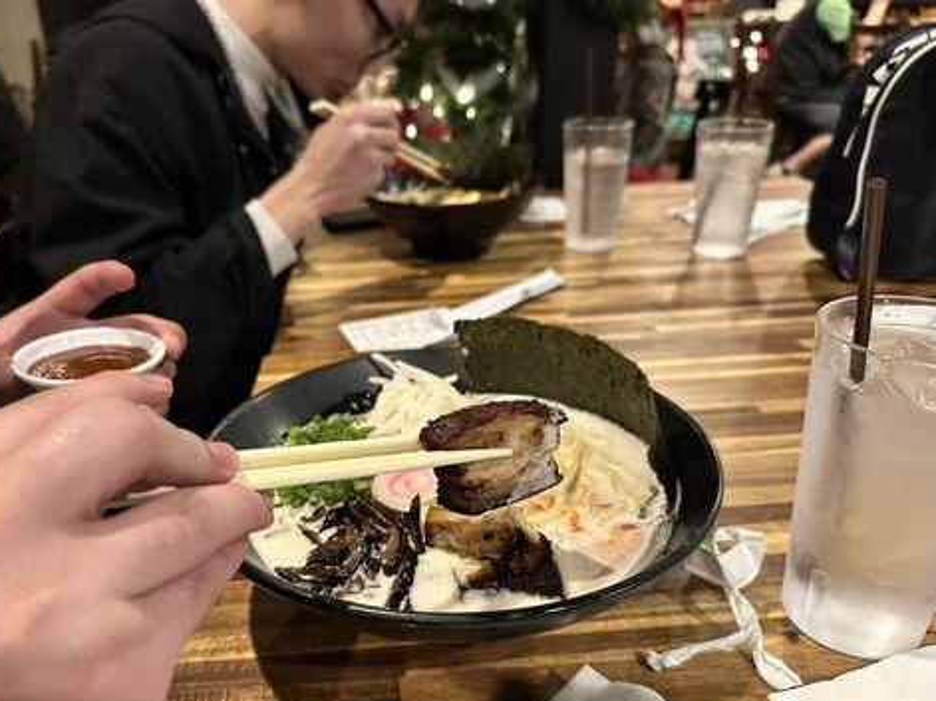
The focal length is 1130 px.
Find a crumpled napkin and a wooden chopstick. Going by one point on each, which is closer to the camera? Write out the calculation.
Crumpled napkin: at (732, 576), depth ≈ 47.7 cm
Wooden chopstick: at (334, 471), depth ≈ 42.7 cm
Depths: 42.7 < 47.7
Closer: wooden chopstick
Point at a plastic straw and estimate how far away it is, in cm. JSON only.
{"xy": [867, 273], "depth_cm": 41.1}
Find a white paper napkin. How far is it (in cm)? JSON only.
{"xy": [442, 316], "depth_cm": 76.7}
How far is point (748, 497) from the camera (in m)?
0.538
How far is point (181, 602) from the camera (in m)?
0.334
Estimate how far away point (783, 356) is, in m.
0.687
